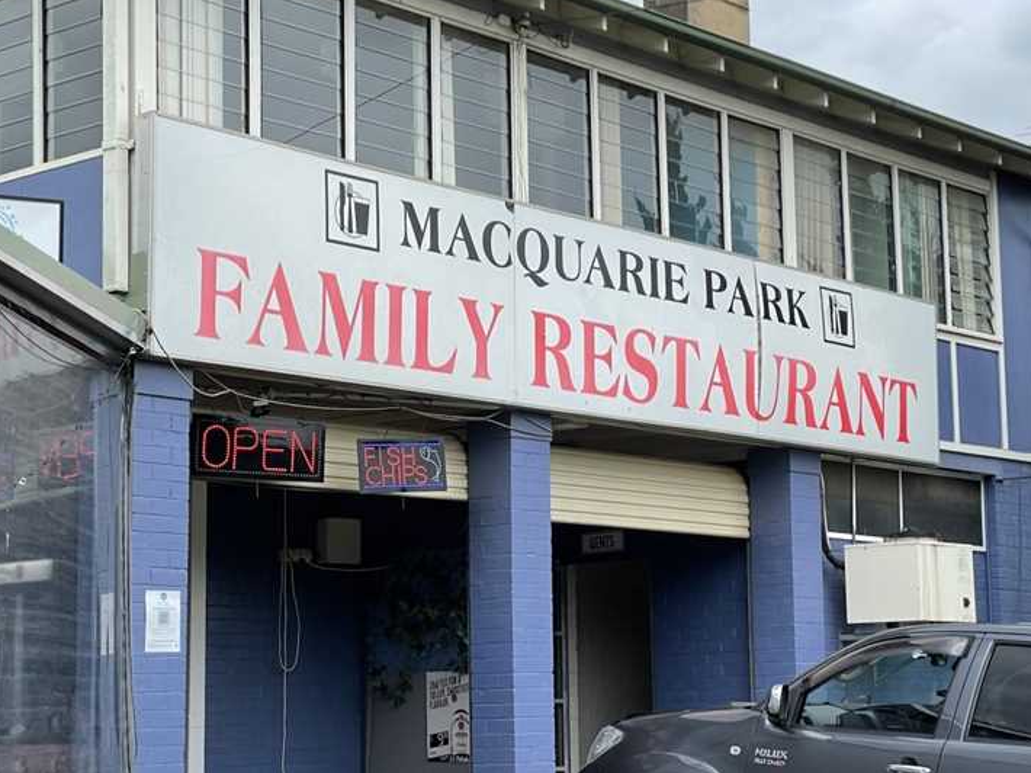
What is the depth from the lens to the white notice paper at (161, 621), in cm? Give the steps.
Edges: (163, 589), (163, 653)
True size across the view ≈ 38.8 cm
Apparent size = 653 - 589 = 64 px
Focal length ≈ 1860 px
Depth = focal length * true size / apparent size = 1860 * 38.8 / 64 = 1127.6 cm
